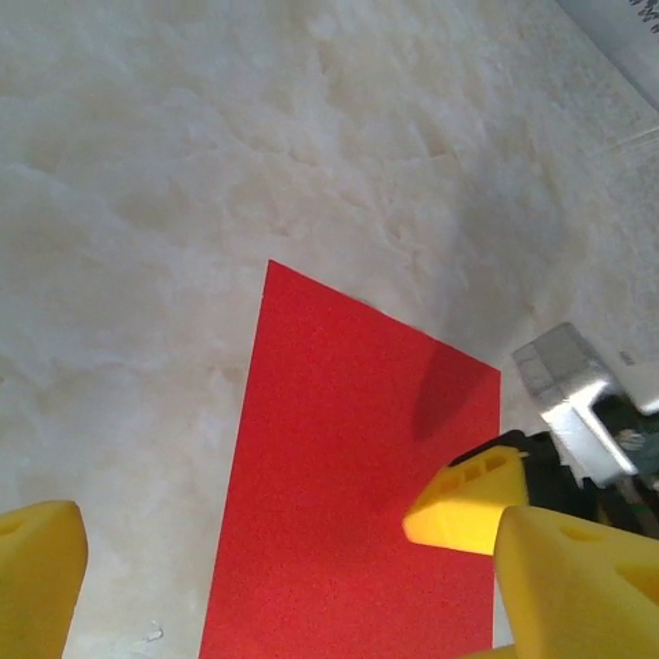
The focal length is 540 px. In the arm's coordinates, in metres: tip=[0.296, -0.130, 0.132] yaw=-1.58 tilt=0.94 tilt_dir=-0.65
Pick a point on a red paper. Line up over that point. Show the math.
Red paper: pixel (360, 404)
Where the gripper would land: (65, 500)
Error right in the image: about 0.141 m
Error up in the image: about 0.044 m
Image right, in the arm's axes = (cos(yaw), sin(yaw)) = (cos(-1.58), sin(-1.58)) = (-0.009, -1.000)
Image up, in the arm's axes = (-sin(yaw), cos(yaw)) = (1.000, -0.009)
Move = error right * image right + error up * image up = 0.141 * (-0.009, -1.000) + 0.044 * (1.000, -0.009) = (0.043, -0.141) m
Goal = tip + move = (0.296, -0.130) + (0.043, -0.141) = (0.339, -0.271) m
Distance to move = sqrt(0.043^2 + (-0.141)^2) = 0.147 m
Lined up before moving (within 0.02 m)? 0.147 >= 0.02, so no
